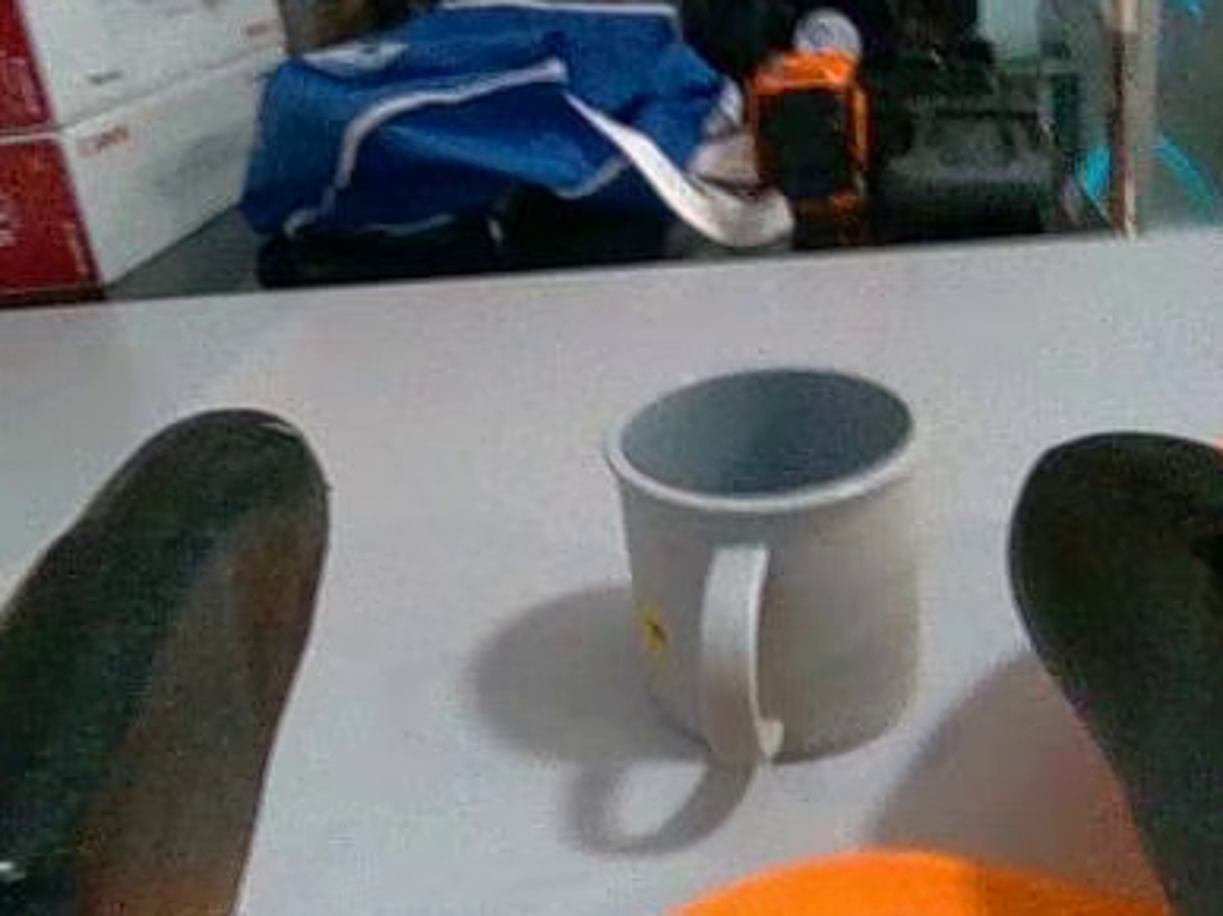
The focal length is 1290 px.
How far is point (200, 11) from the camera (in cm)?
96.2
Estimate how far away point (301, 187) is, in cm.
84.4
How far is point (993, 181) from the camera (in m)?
0.710
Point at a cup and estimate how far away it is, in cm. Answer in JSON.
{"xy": [788, 595], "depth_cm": 30.0}
